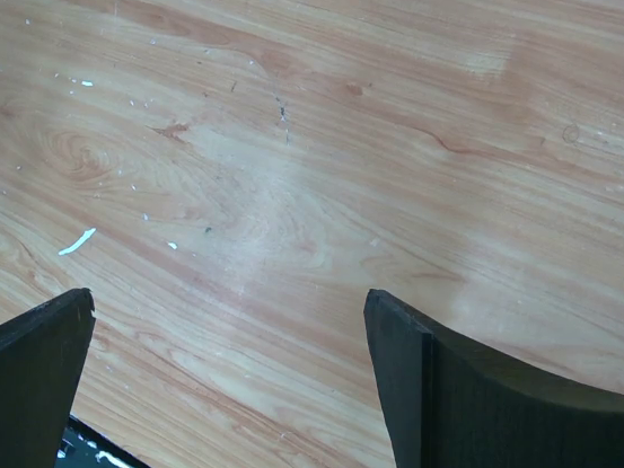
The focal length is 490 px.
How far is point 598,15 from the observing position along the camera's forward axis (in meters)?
0.252

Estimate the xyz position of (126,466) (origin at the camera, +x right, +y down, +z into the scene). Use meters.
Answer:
(-0.121, 0.152, 0.300)

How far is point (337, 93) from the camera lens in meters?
0.275

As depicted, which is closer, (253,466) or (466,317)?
(466,317)

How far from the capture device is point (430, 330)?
11.0cm

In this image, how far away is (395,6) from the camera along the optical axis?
27.0 centimetres

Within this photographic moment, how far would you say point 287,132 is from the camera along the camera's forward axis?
0.281 m

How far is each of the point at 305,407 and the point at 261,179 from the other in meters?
0.134

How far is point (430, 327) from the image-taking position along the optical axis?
114mm

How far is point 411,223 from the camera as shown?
267mm

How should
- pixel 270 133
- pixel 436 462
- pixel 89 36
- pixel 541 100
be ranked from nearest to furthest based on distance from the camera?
1. pixel 436 462
2. pixel 541 100
3. pixel 270 133
4. pixel 89 36

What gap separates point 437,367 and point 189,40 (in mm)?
264

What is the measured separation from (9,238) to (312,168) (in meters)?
0.222

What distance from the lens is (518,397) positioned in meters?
0.073

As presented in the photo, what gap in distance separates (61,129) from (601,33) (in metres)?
0.314

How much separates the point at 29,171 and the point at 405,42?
25.7cm

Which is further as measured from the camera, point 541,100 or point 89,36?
point 89,36

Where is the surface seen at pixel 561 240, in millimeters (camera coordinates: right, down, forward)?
(120, 3, 254)

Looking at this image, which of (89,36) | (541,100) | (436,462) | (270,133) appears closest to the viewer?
(436,462)

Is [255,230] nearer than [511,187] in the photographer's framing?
No

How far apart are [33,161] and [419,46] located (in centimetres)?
25.9

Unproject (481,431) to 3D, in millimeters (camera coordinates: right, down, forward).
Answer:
(26, 31, 80)

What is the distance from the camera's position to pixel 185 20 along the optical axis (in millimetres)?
293
